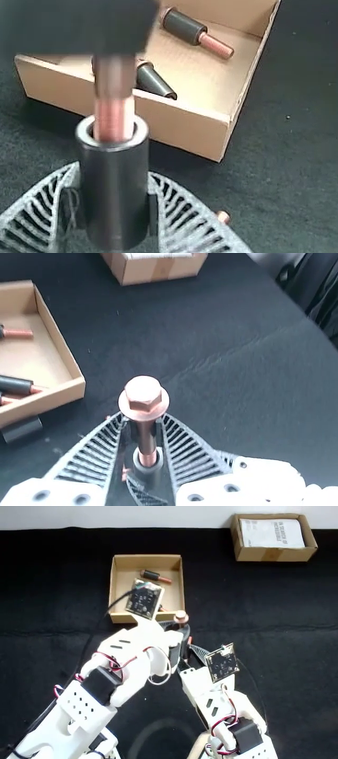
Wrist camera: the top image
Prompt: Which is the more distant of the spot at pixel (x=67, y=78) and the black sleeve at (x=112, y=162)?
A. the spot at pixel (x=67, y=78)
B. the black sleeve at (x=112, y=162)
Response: A

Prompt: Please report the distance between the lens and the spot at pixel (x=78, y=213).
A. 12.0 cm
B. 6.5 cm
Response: A

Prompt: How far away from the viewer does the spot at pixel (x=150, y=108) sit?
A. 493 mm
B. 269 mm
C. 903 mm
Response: B

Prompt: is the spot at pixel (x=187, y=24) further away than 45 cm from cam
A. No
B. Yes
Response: A

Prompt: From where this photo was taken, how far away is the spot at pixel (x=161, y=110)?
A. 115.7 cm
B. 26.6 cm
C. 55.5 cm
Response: B

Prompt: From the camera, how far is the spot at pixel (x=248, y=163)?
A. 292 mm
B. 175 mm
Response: A

